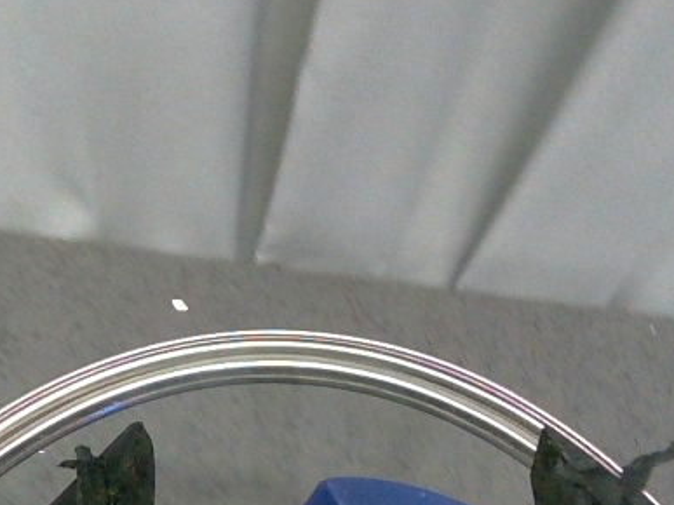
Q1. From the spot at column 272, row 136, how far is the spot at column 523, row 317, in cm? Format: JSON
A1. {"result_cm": 18.7}

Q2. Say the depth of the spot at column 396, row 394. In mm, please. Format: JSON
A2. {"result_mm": 143}

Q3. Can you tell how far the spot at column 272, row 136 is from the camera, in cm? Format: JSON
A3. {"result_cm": 36.6}

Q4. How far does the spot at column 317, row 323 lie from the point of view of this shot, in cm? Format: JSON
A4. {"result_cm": 38.7}

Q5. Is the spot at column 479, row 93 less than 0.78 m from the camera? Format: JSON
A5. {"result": true}

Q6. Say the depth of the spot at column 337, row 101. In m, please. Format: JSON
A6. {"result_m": 0.332}

